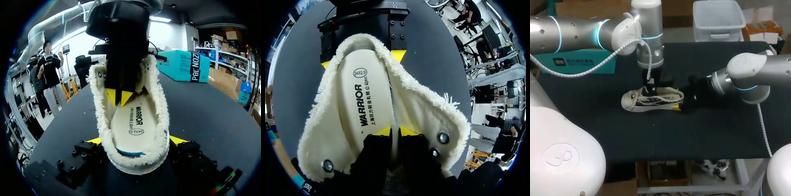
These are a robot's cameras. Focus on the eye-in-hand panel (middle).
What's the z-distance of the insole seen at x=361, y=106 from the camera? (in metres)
around 0.094 metres
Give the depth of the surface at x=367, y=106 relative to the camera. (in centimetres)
around 9.7 centimetres
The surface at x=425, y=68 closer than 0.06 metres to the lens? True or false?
false
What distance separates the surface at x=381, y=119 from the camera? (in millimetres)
around 102 millimetres
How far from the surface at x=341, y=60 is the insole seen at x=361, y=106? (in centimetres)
around 6.2 centimetres
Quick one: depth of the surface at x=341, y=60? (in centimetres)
around 8.3 centimetres
